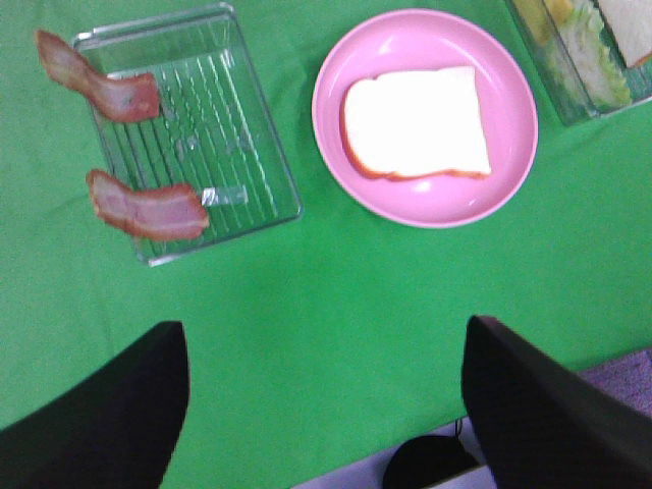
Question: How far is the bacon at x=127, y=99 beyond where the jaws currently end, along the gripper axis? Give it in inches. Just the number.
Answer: 13.7

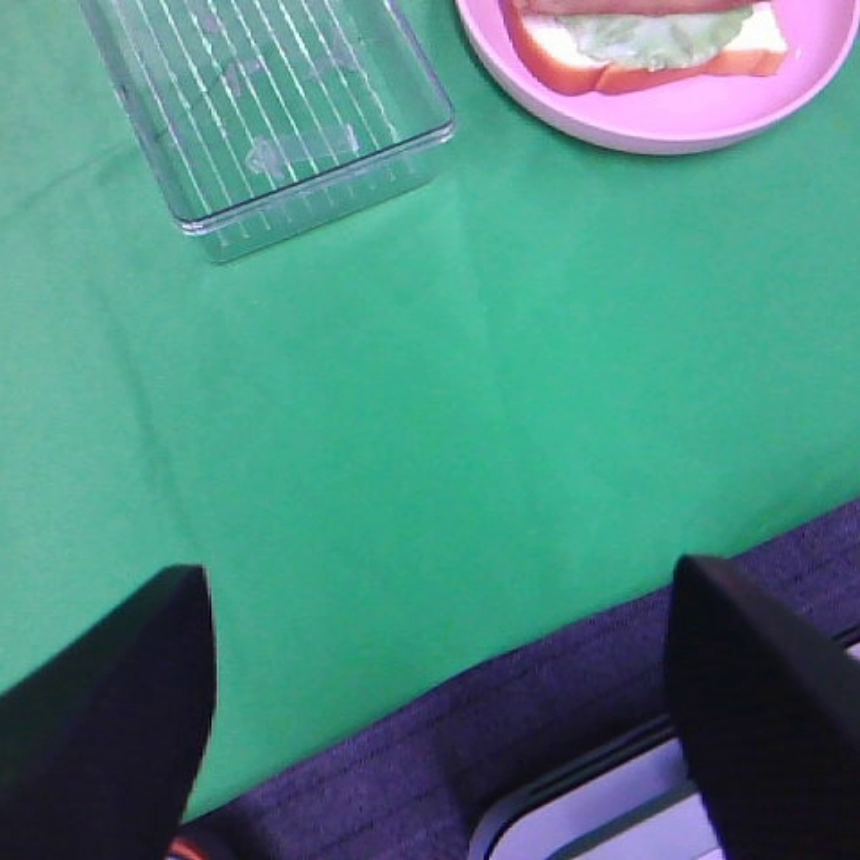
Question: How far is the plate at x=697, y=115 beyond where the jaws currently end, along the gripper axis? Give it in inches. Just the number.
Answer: 14.6

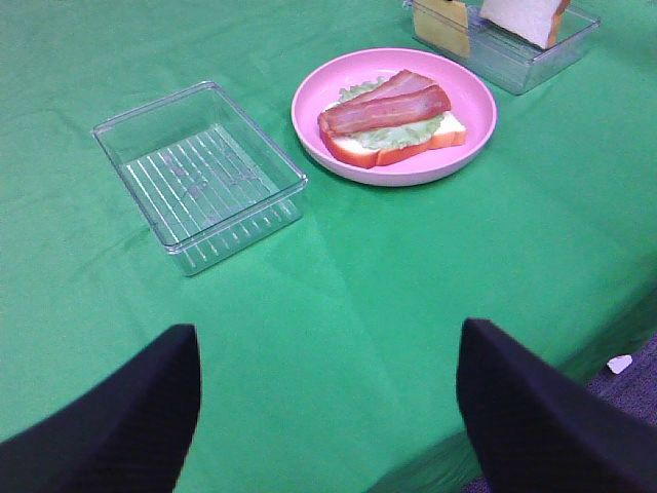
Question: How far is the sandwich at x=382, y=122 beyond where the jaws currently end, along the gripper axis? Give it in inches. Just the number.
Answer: 16.2

